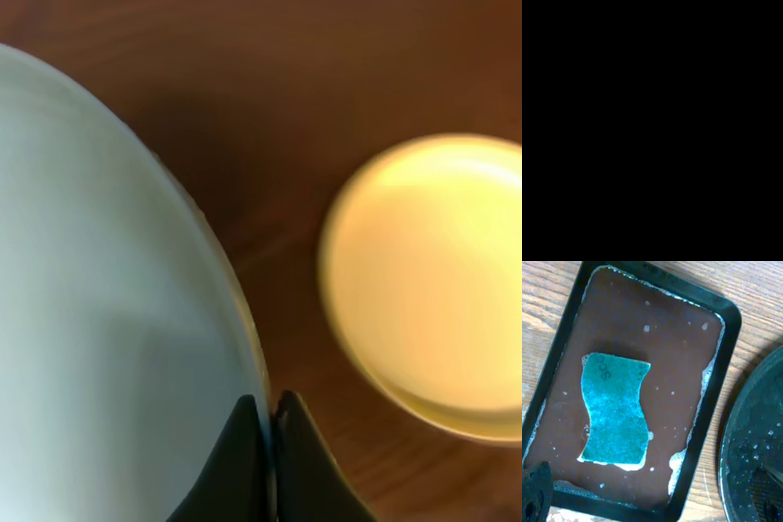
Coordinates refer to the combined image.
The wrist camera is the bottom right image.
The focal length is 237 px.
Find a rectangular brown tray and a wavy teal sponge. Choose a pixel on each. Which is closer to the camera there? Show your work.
Rectangular brown tray: at (658, 348), depth: about 28.7 cm
Wavy teal sponge: at (615, 409), depth: about 25.3 cm
Compare the depths: 25.3 < 28.7
Answer: wavy teal sponge
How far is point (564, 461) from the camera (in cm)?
26.4
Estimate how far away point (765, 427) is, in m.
0.321
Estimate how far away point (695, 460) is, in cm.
27.5
